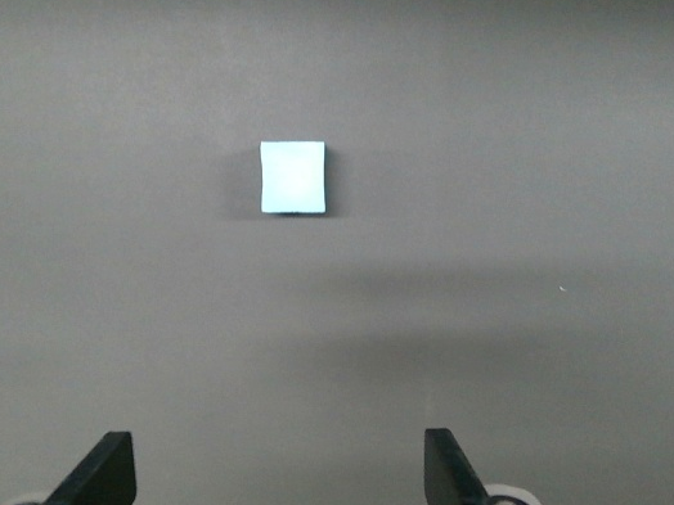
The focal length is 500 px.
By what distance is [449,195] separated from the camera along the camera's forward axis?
51.4 centimetres

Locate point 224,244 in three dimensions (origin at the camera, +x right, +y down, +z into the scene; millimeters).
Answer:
(-117, -8, 514)

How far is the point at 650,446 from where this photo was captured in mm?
572

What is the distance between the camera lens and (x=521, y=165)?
1.676 feet

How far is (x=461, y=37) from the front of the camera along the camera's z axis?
0.488 meters

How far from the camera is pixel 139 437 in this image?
1.795ft

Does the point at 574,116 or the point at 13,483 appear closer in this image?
the point at 574,116

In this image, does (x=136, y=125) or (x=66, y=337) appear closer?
(x=136, y=125)

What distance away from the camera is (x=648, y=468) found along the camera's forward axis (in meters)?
0.577

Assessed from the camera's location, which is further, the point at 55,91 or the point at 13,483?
the point at 13,483

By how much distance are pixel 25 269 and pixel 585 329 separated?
602mm

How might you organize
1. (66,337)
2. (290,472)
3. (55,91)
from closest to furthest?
(55,91) → (66,337) → (290,472)

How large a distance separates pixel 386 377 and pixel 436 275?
0.408 feet

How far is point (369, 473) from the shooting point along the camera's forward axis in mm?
566

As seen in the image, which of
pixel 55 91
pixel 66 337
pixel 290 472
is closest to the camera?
pixel 55 91

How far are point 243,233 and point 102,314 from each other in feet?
0.585

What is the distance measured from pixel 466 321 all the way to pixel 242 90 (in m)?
0.331

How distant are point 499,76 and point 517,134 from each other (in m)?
0.058

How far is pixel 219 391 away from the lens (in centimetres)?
54.1

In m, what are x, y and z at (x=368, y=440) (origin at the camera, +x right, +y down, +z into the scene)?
(0.035, 0.213, 0.558)

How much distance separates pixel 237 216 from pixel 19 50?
0.857 ft

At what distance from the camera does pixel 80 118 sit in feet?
1.593

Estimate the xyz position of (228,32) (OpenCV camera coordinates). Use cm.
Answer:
(-10.4, -21.0, 47.9)
